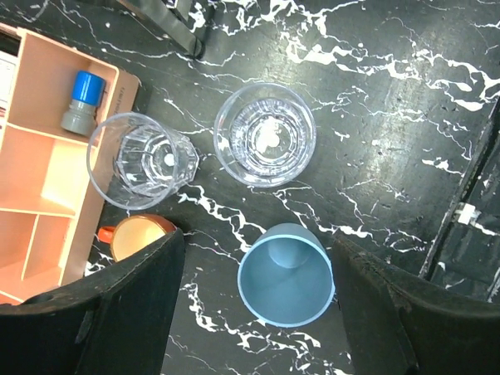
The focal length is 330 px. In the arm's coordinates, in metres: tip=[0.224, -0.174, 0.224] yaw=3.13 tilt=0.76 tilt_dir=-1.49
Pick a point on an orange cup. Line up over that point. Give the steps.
Orange cup: at (141, 230)
Spot straight below the gripper: (275, 195)
Error right in the image ~ -0.132 m
Error up in the image ~ -0.032 m
Image right, in the arm's axes = (cos(yaw), sin(yaw)) = (cos(3.13), sin(3.13)) = (-1.000, 0.012)
Image up, in the arm's axes = (-sin(yaw), cos(yaw)) = (-0.012, -1.000)
Move = error right * image right + error up * image up = -0.132 * (-1.000, 0.012) + (-0.032) * (-0.012, -1.000) = (0.132, 0.030) m
Target = tip + move = (0.224, -0.174) + (0.132, 0.030) = (0.356, -0.144) m
Length of the move = sqrt(0.132**2 + 0.030**2) = 0.135 m
Lined up already (within 0.02 m)? 0.135 >= 0.02, so no
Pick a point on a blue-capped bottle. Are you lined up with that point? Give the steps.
Blue-capped bottle: at (78, 120)
Spot straight below the gripper: (275, 195)
Error right in the image ~ -0.209 m
Error up in the image ~ 0.080 m
Image right, in the arm's axes = (cos(yaw), sin(yaw)) = (cos(3.13), sin(3.13)) = (-1.000, 0.012)
Image up, in the arm's axes = (-sin(yaw), cos(yaw)) = (-0.012, -1.000)
Move = error right * image right + error up * image up = -0.209 * (-1.000, 0.012) + 0.080 * (-0.012, -1.000) = (0.208, -0.083) m
Target = tip + move = (0.224, -0.174) + (0.208, -0.083) = (0.432, -0.257) m
Length of the move = sqrt(0.208**2 + (-0.083)**2) = 0.224 m
Lined up (within 0.02 m)? 0.224 >= 0.02, so no
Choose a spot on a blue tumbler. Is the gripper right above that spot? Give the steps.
Blue tumbler: at (285, 271)
Spot straight below the gripper: (275, 195)
Error right in the image ~ 0.012 m
Error up in the image ~ -0.082 m
Image right, in the arm's axes = (cos(yaw), sin(yaw)) = (cos(3.13), sin(3.13)) = (-1.000, 0.012)
Image up, in the arm's axes = (-sin(yaw), cos(yaw)) = (-0.012, -1.000)
Move = error right * image right + error up * image up = 0.012 * (-1.000, 0.012) + (-0.082) * (-0.012, -1.000) = (-0.011, 0.082) m
Target = tip + move = (0.224, -0.174) + (-0.011, 0.082) = (0.213, -0.092) m
Length of the move = sqrt((-0.011)**2 + 0.082**2) = 0.083 m
Lined up (within 0.02 m)? 0.083 >= 0.02, so no
